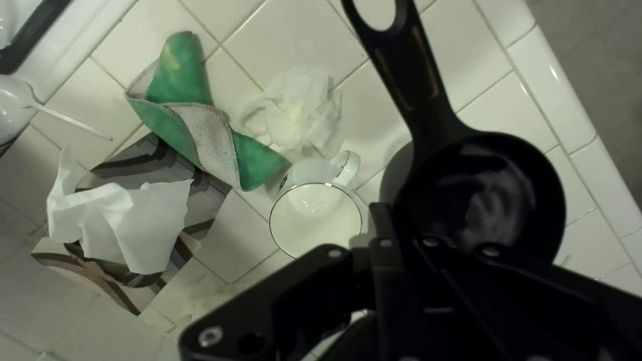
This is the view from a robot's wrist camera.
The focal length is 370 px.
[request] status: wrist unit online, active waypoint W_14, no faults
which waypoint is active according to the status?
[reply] W_14
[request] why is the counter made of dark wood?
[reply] it isn't, it's covered in white tiles
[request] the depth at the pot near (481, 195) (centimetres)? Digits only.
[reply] 18.6
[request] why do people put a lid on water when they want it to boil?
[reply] a lid traps heat and steam, so the water boils faster.
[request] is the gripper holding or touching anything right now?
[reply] its fingers are right up by the edge of something dark and round, but it's not clear if they're actually gripping it.
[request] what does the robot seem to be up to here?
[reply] probably handling or tidying things on a counter
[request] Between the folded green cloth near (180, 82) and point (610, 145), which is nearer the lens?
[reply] folded green cloth near (180, 82)
